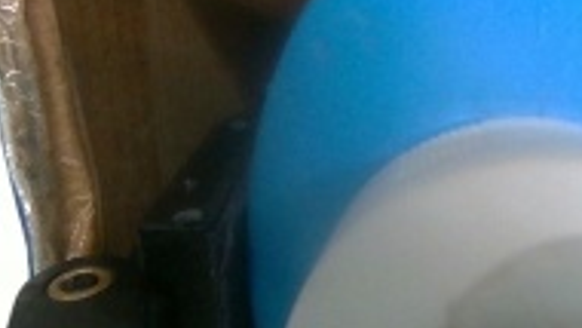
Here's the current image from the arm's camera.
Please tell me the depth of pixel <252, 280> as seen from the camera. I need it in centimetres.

8.5 centimetres.

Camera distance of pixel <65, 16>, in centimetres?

7.6 centimetres.

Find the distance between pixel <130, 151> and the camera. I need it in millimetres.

79 millimetres.

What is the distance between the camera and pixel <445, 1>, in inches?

2.8 inches.

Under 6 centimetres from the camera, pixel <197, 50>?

No.

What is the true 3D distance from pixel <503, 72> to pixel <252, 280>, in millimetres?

40 millimetres.

